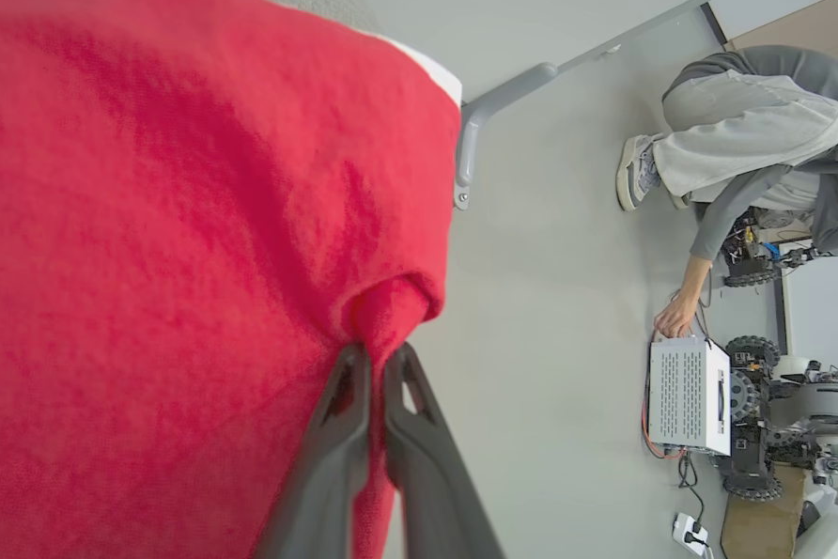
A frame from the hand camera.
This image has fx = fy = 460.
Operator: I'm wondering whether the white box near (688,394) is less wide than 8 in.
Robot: no
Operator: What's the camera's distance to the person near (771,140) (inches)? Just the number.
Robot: 48.9
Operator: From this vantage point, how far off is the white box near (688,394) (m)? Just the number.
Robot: 1.383
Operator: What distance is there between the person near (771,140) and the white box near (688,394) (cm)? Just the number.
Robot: 75.4
